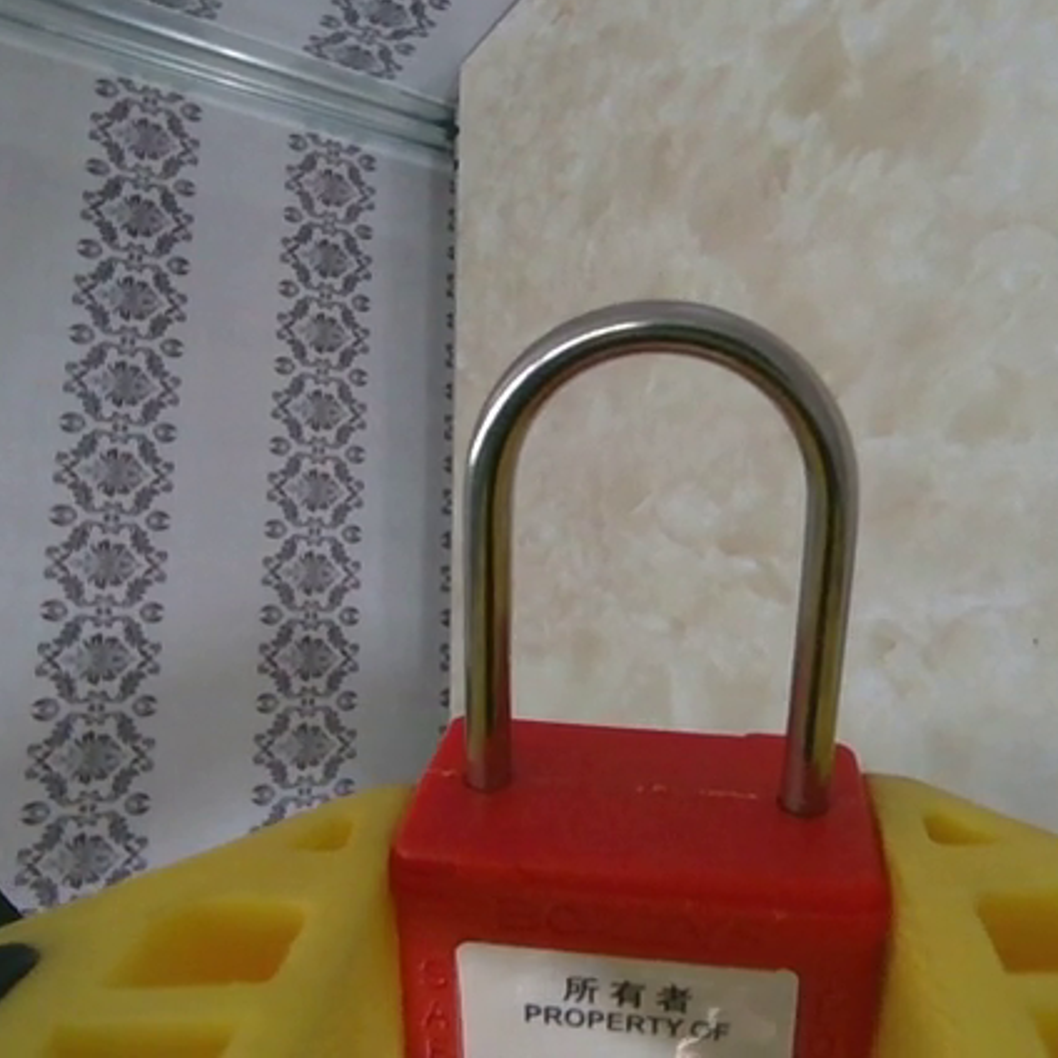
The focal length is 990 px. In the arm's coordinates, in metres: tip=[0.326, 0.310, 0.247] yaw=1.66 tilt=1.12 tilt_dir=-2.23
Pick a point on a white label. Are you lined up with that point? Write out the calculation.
White label: at (530, 1001)
Going straight down, the gripper lands: right of the picture
Error right in the picture: about 0.006 m (measured parallel to the ground, though from here the point appears left of the landing spot)
Error up in the picture: about -0.011 m
Picture right, in the arm's axes = (cos(yaw), sin(yaw)) = (cos(1.66), sin(1.66)) = (-0.089, 0.996)
Picture up, in the arm's axes = (-sin(yaw), cos(yaw)) = (-0.996, -0.089)
Move = error right * picture right + error up * picture up = 0.006 * (-0.089, 0.996) + (-0.011) * (-0.996, -0.089) = (0.010, 0.007) m
New position = tip + move = (0.326, 0.310) + (0.010, 0.007) = (0.336, 0.317) m
Distance to move = sqrt(0.010^2 + 0.007^2) = 0.012 m
Lined up (within 0.02 m)? 0.012 < 0.02, so yes
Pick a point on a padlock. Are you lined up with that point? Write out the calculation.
Padlock: at (612, 889)
Going straight down, the gripper lands: right of the picture
Error right in the picture: about 0.016 m (measured parallel to the ground, though from here the point appears left of the landing spot)
Error up in the picture: about 0.000 m
Picture right, in the arm's axes = (cos(yaw), sin(yaw)) = (cos(1.66), sin(1.66)) = (-0.089, 0.996)
Picture up, in the arm's axes = (-sin(yaw), cos(yaw)) = (-0.996, -0.089)
Move = error right * picture right + error up * picture up = 0.016 * (-0.089, 0.996) + 0.000 * (-0.996, -0.089) = (-0.001, 0.016) m
New position = tip + move = (0.326, 0.310) + (-0.001, 0.016) = (0.325, 0.326) m
Distance to move = sqrt((-0.001)^2 + 0.016^2) = 0.016 m
Lined up (within 0.02 m)? 0.016 < 0.02, so yes
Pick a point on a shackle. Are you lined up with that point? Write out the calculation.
Shackle: at (679, 328)
Going straight down, the gripper lands: right of the picture
Error right in the picture: about 0.026 m (measured parallel to the ground, though from here the point appears left of the landing spot)
Error up in the picture: about 0.042 m
Picture right, in the arm's axes = (cos(yaw), sin(yaw)) = (cos(1.66), sin(1.66)) = (-0.089, 0.996)
Picture up, in the arm's axes = (-sin(yaw), cos(yaw)) = (-0.996, -0.089)
Move = error right * picture right + error up * picture up = 0.026 * (-0.089, 0.996) + 0.042 * (-0.996, -0.089) = (-0.044, 0.022) m
New position = tip + move = (0.326, 0.310) + (-0.044, 0.022) = (0.282, 0.332) m
Distance to move = sqrt((-0.044)^2 + 0.022^2) = 0.049 m
Lined up (within 0.02 m)? 0.049 >= 0.02, so no
